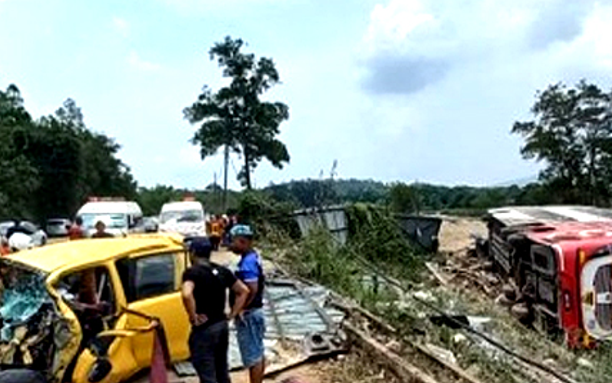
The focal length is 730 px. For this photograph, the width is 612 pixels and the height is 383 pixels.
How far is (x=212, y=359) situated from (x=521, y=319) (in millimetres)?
6905

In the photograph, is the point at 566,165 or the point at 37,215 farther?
the point at 37,215

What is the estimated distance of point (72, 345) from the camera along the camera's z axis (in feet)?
20.4

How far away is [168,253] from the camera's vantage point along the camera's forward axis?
776cm

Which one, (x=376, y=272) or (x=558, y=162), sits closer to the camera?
(x=376, y=272)

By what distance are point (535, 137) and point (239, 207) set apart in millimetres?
20855

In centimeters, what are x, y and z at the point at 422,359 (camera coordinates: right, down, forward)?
(127, 183, 787)

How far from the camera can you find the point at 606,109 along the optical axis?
40277 mm

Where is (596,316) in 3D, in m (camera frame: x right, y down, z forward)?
(3.63, 1.57, 9.05)

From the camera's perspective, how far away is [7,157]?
154 feet

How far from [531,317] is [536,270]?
809mm

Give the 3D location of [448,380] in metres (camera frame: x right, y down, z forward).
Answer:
(1.39, 1.85, 7.04)

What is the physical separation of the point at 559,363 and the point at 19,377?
18.7ft

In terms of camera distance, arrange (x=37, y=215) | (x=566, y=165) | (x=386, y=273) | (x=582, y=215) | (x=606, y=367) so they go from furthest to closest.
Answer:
(x=37, y=215) > (x=566, y=165) > (x=386, y=273) > (x=582, y=215) > (x=606, y=367)

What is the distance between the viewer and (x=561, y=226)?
11.8m

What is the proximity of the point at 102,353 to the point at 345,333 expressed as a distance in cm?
372

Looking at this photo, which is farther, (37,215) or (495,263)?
(37,215)

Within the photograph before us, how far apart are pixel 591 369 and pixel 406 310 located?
291 centimetres

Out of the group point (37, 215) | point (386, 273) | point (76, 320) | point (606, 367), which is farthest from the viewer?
point (37, 215)

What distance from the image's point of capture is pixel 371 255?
18248 millimetres

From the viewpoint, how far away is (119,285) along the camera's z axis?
22.9ft

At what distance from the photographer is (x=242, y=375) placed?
8102mm

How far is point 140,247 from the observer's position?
7.44m
